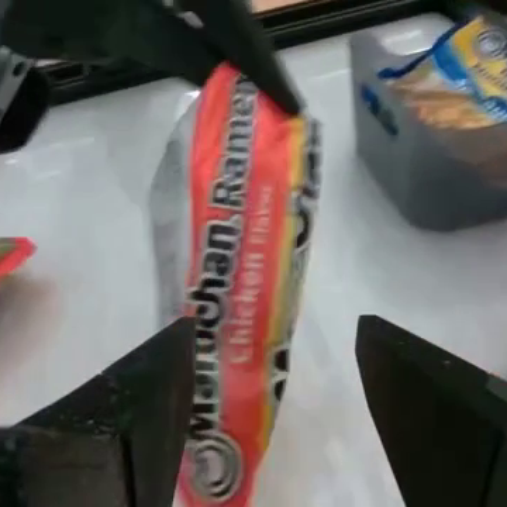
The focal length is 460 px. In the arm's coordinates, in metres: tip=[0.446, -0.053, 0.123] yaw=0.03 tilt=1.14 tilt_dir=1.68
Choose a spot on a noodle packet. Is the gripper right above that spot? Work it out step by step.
Noodle packet: at (237, 282)
Where the gripper would land: (280, 358)
Offset right in the picture: about -0.009 m
Offset up in the picture: about 0.014 m
Picture right, in the arm's axes = (cos(yaw), sin(yaw)) = (cos(0.03), sin(0.03)) = (1.000, 0.030)
Picture up, in the arm's axes = (-sin(yaw), cos(yaw)) = (-0.030, 1.000)
Move = offset right * picture right + offset up * picture up = -0.009 * (1.000, 0.030) + 0.014 * (-0.030, 1.000) = (-0.009, 0.014) m
Goal = tip + move = (0.446, -0.053) + (-0.009, 0.014) = (0.437, -0.039) m
Length of the move = sqrt((-0.009)^2 + 0.014^2) = 0.017 m
Lined up (within 0.02 m)? 0.017 < 0.02, so yes
